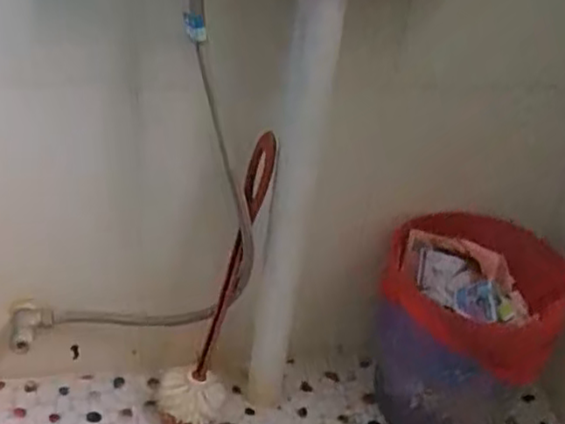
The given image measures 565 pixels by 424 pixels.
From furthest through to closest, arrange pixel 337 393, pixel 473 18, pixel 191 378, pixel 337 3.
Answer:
pixel 337 393 → pixel 191 378 → pixel 473 18 → pixel 337 3

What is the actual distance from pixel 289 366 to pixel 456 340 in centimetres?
23.4

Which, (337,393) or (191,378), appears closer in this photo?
(191,378)

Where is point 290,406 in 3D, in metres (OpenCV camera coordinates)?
(0.012, 0.274, 0.979)

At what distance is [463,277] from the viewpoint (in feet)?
2.78

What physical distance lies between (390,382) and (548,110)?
41.2 centimetres

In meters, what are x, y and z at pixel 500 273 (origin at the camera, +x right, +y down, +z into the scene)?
(0.258, 0.073, 0.830)

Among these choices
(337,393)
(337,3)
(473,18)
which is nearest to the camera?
(337,3)

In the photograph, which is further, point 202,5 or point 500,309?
point 500,309

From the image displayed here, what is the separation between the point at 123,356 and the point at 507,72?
2.034 feet

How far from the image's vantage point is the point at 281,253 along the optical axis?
33.70 inches

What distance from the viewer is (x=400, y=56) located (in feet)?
2.52

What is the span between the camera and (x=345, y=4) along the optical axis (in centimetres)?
65.9

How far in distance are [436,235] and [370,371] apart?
9.85 inches

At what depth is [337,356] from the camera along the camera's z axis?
1008 mm

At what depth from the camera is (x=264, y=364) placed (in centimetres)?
95.1

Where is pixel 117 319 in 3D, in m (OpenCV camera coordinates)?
(-0.216, 0.141, 0.908)

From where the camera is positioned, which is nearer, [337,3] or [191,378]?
[337,3]

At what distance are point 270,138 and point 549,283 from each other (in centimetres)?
43.5

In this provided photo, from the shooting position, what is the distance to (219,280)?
0.88 metres

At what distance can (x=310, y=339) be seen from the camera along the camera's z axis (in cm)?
99.2

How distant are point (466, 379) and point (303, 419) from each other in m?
0.23

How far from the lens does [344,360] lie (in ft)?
3.31
